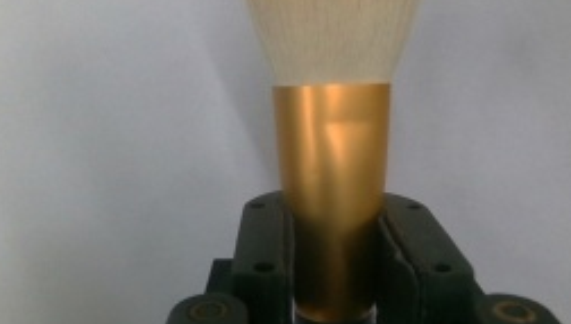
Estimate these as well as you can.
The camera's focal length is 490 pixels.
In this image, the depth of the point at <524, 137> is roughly 13.0 cm.
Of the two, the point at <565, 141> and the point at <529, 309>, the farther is the point at <565, 141>.
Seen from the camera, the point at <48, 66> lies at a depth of 13.0 cm.
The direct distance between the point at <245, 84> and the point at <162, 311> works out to 6.3 cm.
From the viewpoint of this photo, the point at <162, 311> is 12.7 cm away.
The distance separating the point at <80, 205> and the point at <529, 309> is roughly 10.8 cm.
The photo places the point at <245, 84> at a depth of 13.0 cm.
